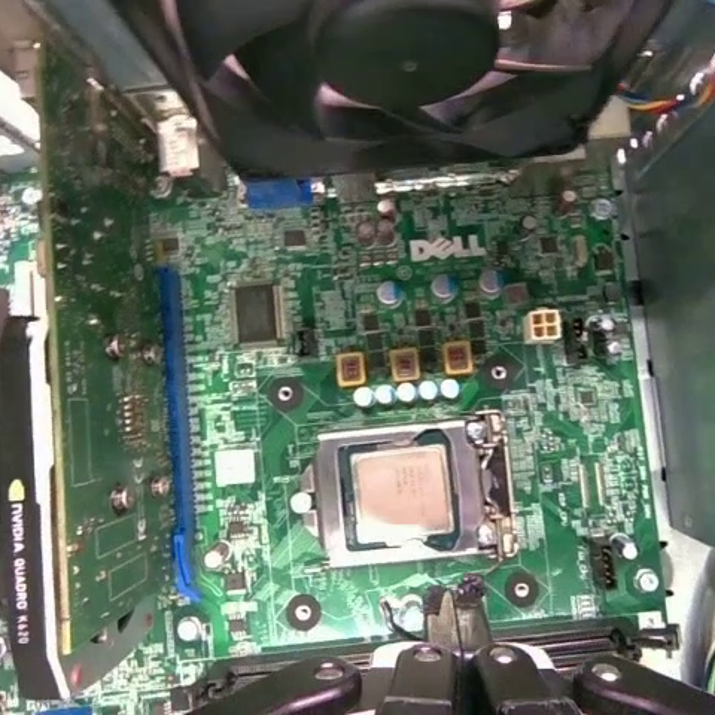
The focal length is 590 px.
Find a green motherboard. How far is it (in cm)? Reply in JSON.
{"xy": [413, 417], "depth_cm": 20.6}
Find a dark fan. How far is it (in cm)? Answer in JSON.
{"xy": [304, 88], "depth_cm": 13.5}
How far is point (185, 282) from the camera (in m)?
0.210
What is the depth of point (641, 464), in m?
0.207
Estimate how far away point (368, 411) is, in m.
0.207
